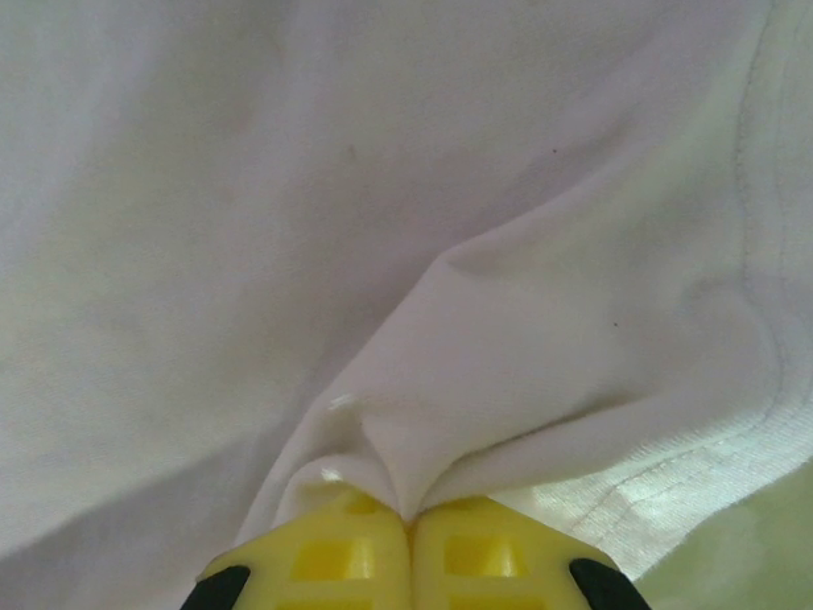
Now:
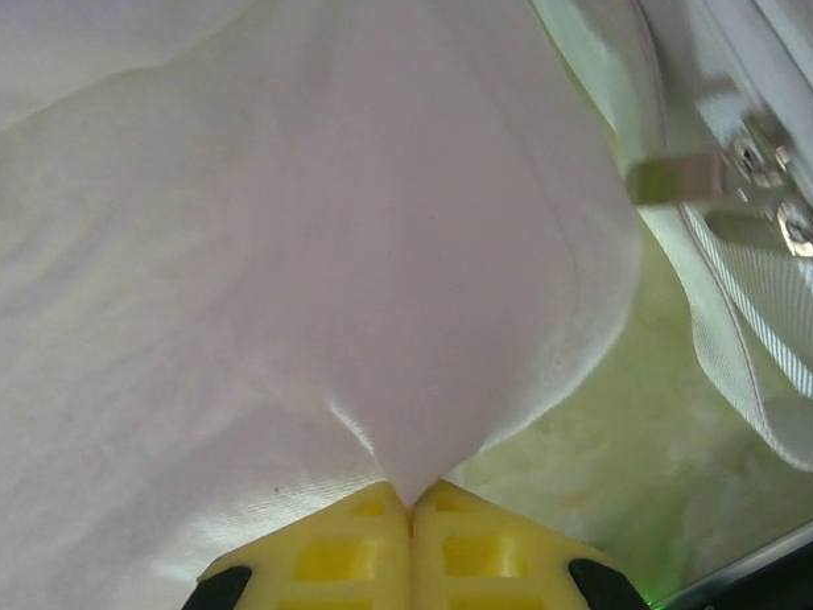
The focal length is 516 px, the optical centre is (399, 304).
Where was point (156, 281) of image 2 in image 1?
[154, 387]
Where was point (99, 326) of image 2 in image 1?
[57, 453]
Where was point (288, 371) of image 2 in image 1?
hidden
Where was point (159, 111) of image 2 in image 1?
[165, 91]
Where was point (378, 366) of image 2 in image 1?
hidden
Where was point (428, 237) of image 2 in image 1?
[655, 338]
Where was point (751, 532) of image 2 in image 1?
out of view
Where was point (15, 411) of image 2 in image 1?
out of view
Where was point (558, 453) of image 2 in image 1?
out of view
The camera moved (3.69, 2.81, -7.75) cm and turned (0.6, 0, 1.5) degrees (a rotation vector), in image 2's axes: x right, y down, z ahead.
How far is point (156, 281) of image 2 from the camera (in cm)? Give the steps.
In image 1: (154, 387)
Lens distortion: small
Corrected for the turn = (154, 387) rotated by (-0.6, 0, -1.5) degrees = (156, 399)
Disparity in y = 399 - 281 = 118 px
Pixels from centre = 399 - 304 = 95 px
Depth = (focal length * move down - pixels from centre * move ahead) / disparity = (516 * 2.81 - 95 * (-7.75)) / 118 = (1449.96 - (-736.25)) / 118 = 2186.21 / 118 = 18.5 cm
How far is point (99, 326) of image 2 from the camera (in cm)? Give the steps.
In image 1: (57, 453)
Lens distortion: small
Corrected for the turn = (57, 453) rotated by (-0.6, 0, -1.5) degrees = (60, 468)
Disparity in y = 468 - 326 = 142 px
Pixels from centre = 468 - 304 = 164 px
Depth = (focal length * move down - pixels from centre * move ahead) / disparity = (516 * 2.81 - 164 * (-7.75)) / 142 = (1449.96 - (-1271)) / 142 = 2720.96 / 142 = 19.2 cm
